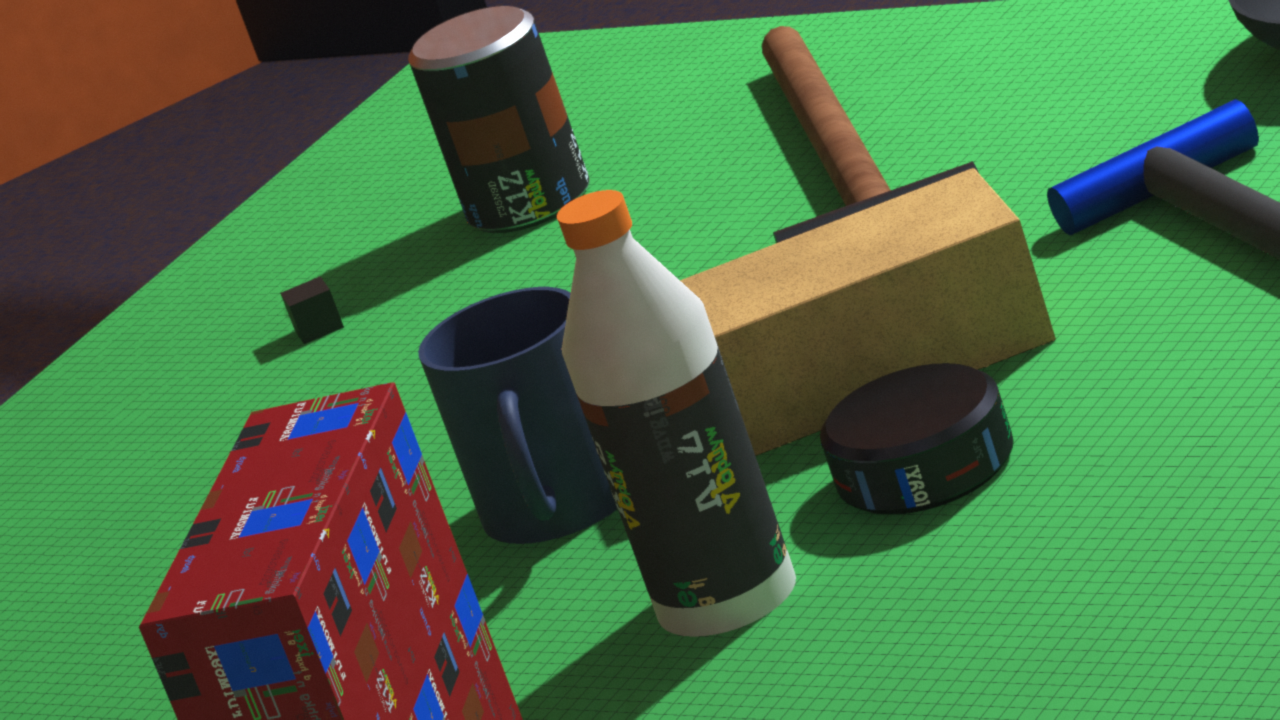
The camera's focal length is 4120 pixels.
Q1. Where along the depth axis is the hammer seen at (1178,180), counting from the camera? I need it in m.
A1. 2.05

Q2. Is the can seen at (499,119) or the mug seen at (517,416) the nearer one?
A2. mug

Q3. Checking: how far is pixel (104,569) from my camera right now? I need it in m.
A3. 2.09

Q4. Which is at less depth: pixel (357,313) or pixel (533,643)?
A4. pixel (533,643)

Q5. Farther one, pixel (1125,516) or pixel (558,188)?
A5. pixel (558,188)

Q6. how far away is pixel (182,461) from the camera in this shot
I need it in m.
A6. 2.18

